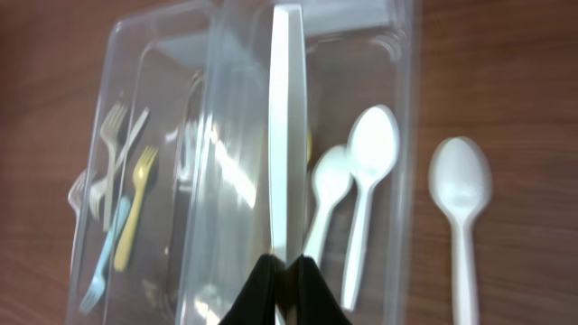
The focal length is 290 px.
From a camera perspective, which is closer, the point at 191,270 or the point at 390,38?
the point at 390,38

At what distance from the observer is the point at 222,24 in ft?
0.731

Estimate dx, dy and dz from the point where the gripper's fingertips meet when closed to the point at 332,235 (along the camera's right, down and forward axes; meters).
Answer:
(0.041, 0.030, 0.164)

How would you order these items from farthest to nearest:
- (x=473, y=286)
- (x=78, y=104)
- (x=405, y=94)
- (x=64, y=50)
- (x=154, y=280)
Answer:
(x=64, y=50) → (x=78, y=104) → (x=154, y=280) → (x=405, y=94) → (x=473, y=286)

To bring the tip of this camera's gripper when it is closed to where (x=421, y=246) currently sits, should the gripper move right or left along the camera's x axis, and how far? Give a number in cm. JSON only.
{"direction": "right", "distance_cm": 10.6}

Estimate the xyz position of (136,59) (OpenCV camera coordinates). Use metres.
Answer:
(-0.153, -0.105, 0.298)

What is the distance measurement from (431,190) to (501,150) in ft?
0.188

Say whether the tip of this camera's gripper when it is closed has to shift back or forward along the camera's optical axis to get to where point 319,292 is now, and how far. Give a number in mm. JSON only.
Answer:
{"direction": "back", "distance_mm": 27}

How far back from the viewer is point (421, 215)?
232 mm

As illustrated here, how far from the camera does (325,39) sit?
11.15 inches

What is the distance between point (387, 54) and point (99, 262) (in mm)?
418

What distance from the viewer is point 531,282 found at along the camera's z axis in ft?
0.650

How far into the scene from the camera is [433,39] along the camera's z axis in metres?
0.246

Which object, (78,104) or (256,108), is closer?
(256,108)

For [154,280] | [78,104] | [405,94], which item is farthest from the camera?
[78,104]

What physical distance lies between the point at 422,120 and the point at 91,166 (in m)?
0.434

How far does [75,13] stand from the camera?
492 millimetres

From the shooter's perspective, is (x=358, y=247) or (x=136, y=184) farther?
(x=136, y=184)

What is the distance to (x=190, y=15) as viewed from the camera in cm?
23.8

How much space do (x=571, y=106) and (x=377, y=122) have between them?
0.129 m

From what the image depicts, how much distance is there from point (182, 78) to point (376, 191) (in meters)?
0.259

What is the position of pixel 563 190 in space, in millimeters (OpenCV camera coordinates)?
(188, 20, 198)

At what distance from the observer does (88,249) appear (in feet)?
1.310

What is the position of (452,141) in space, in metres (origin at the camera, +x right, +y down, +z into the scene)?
(0.131, -0.016, 0.230)

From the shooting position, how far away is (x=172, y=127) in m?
0.361

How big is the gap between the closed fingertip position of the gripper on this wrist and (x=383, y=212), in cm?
17.1

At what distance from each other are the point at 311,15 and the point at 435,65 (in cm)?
11.3
